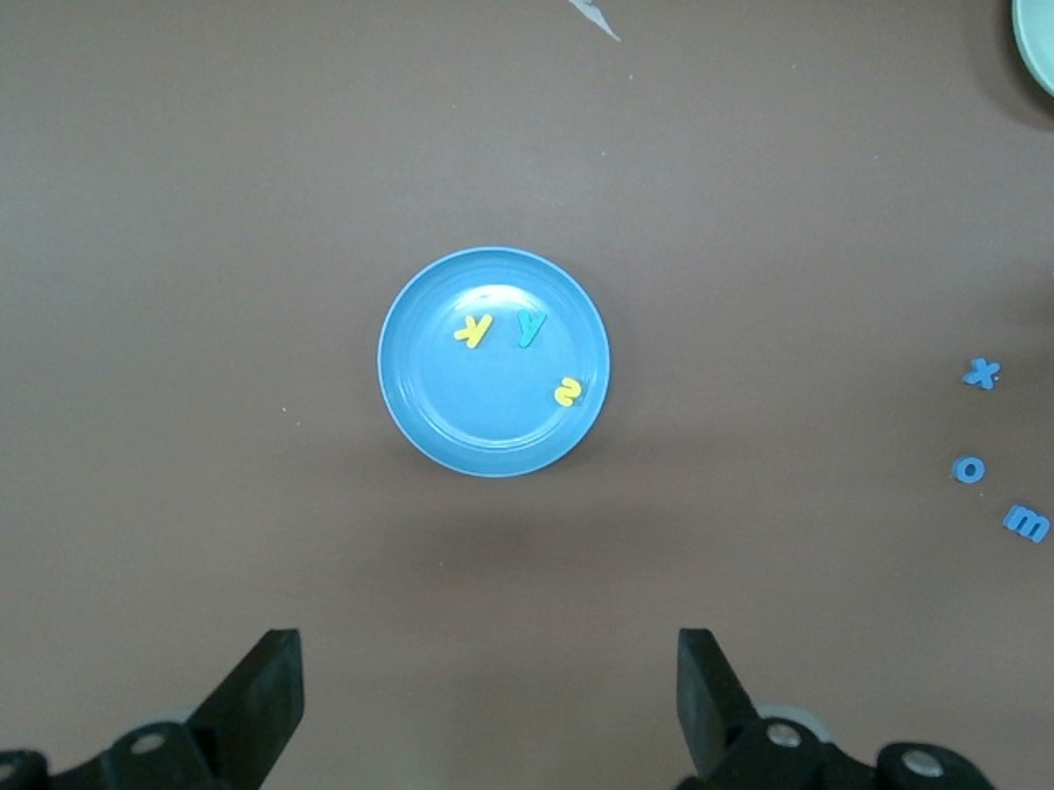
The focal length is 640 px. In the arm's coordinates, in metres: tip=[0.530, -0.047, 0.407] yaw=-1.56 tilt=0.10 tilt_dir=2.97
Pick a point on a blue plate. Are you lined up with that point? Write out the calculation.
Blue plate: at (491, 353)
Spot straight below the gripper: (529, 385)
Error right in the picture ≈ -0.032 m
Error up in the picture ≈ 0.029 m
Picture right, in the arm's axes = (cos(yaw), sin(yaw)) = (cos(-1.56), sin(-1.56)) = (0.011, -1.000)
Picture up, in the arm's axes = (-sin(yaw), cos(yaw)) = (1.000, 0.011)
Move = error right * picture right + error up * picture up = -0.032 * (0.011, -1.000) + 0.029 * (1.000, 0.011) = (0.029, 0.032) m
Goal = tip + move = (0.530, -0.047) + (0.029, 0.032) = (0.559, -0.015) m
Distance to move = sqrt(0.029^2 + 0.032^2) = 0.043 m
Lined up (within 0.02 m)? 0.043 >= 0.02, so no
